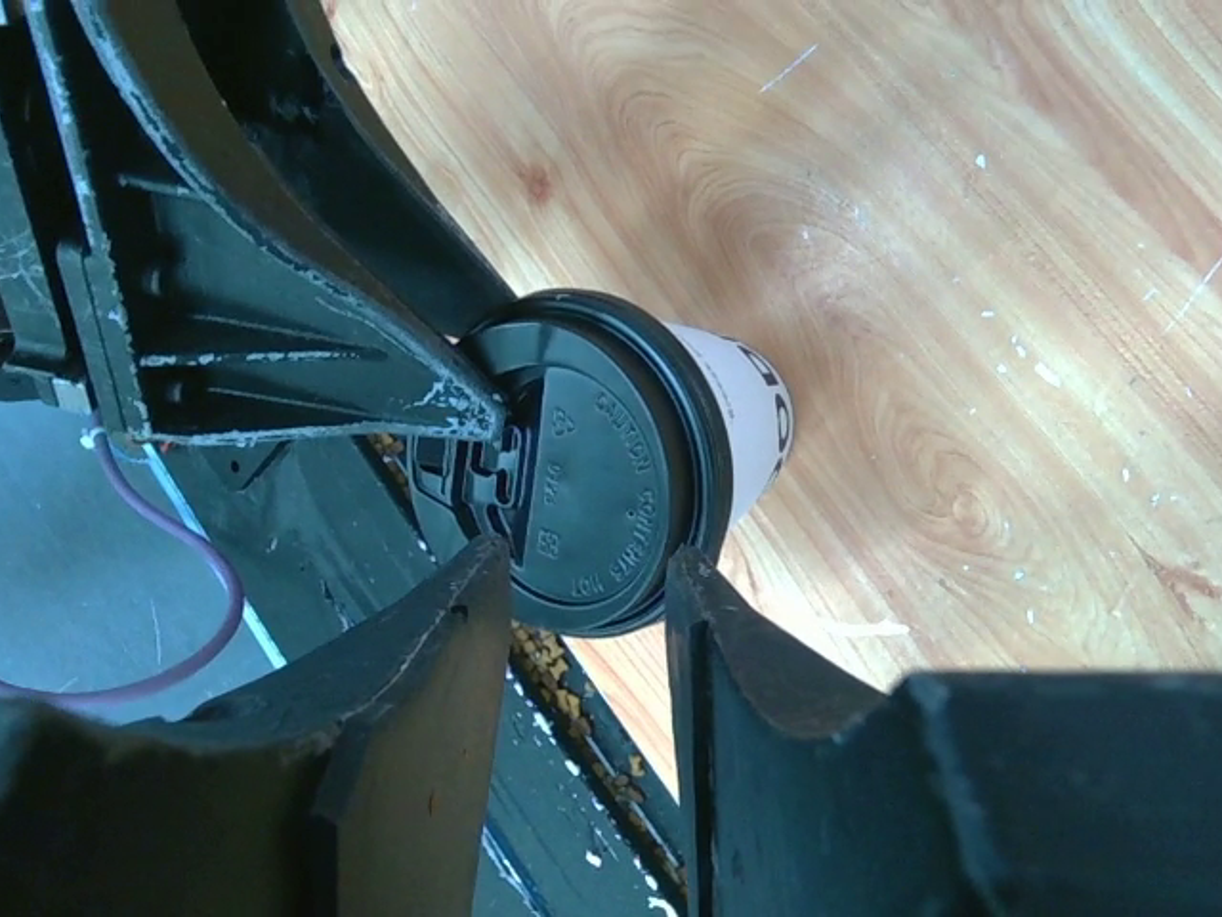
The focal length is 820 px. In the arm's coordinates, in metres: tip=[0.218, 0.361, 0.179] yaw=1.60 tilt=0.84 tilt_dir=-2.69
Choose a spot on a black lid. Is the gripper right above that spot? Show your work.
Black lid: pixel (600, 486)
Where the gripper would land: (680, 506)
Gap right in the image: about -0.019 m
Gap up in the image: about 0.005 m
Image right, in the arm's axes = (cos(yaw), sin(yaw)) = (cos(1.60), sin(1.60)) = (-0.029, 1.000)
Image up, in the arm's axes = (-sin(yaw), cos(yaw)) = (-1.000, -0.029)
Move = gap right * image right + gap up * image up = -0.019 * (-0.029, 1.000) + 0.005 * (-1.000, -0.029) = (-0.004, -0.019) m
Goal = tip + move = (0.218, 0.361) + (-0.004, -0.019) = (0.214, 0.342) m
Length of the move = sqrt((-0.004)^2 + (-0.019)^2) = 0.019 m
Lined up (within 0.02 m)? 0.019 < 0.02, so yes
